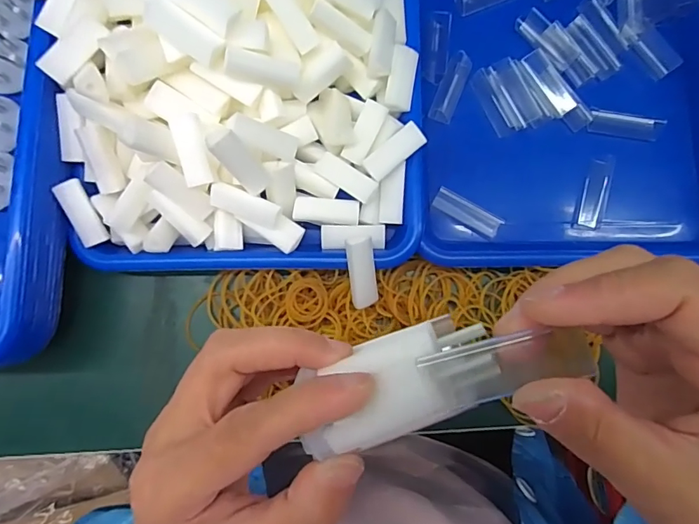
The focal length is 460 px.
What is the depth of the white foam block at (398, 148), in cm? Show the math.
Endpoints: (368, 173), (420, 129)
Real span ≈ 4.8 cm
Apparent span = sqrt((420 - 368)^2 + (173 - 129)^2) = 68 px
Distance = focal length * real span / apparent span = 460 * 4.8 / 68 = 32.5 cm
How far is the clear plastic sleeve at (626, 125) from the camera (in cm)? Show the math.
Endpoints: (590, 120), (660, 132)
Real span ≈ 5.7 cm
Apparent span = sqrt((660 - 590)^2 + (132 - 120)^2) = 71 px
Distance = focal length * real span / apparent span = 460 * 5.7 / 71 = 36.9 cm
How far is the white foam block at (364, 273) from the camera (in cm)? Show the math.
Endpoints: (357, 237), (366, 308)
Real span ≈ 4.8 cm
Apparent span = sqrt((366 - 357)^2 + (308 - 237)^2) = 72 px
Distance = focal length * real span / apparent span = 460 * 4.8 / 72 = 30.7 cm
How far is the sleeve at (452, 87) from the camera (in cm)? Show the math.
Endpoints: (464, 52), (436, 121)
Real span ≈ 6.0 cm
Apparent span = sqrt((464 - 436)^2 + (121 - 52)^2) = 74 px
Distance = focal length * real span / apparent span = 460 * 6.0 / 74 = 37.3 cm
